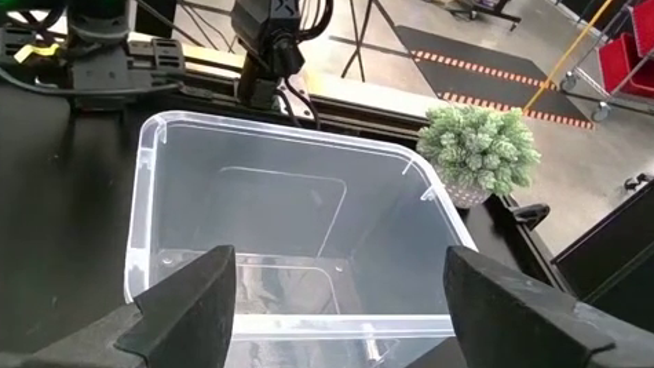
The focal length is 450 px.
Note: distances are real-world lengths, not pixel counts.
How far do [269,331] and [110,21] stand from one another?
1.126 ft

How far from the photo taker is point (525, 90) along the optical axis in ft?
11.955

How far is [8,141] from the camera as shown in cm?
45.3

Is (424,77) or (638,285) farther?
(424,77)

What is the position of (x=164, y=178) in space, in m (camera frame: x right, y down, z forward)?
(-0.134, -0.004, 0.358)

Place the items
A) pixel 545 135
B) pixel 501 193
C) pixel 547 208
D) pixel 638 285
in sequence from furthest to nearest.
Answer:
pixel 545 135
pixel 638 285
pixel 547 208
pixel 501 193

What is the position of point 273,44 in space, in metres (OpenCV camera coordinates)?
(-0.066, -0.169, 0.541)

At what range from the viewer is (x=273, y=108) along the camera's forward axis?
634 millimetres

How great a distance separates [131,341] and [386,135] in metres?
0.667

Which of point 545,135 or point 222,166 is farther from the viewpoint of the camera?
point 545,135

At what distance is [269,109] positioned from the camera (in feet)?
2.066

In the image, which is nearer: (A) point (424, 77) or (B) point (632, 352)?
(B) point (632, 352)

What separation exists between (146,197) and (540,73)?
14.494 ft

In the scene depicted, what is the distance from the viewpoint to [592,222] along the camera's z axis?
248.0 cm

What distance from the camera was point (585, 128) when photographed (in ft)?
11.379

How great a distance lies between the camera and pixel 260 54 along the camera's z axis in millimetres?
547

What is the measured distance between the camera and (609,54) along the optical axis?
146.13 inches

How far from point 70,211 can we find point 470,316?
43.0 centimetres

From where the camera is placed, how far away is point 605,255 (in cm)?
148.3

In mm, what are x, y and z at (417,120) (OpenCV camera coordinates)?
(153, -107, 773)

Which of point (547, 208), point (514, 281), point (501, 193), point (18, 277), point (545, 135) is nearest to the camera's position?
point (514, 281)

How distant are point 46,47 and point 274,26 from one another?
0.811 feet

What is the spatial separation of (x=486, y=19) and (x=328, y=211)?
5031 mm
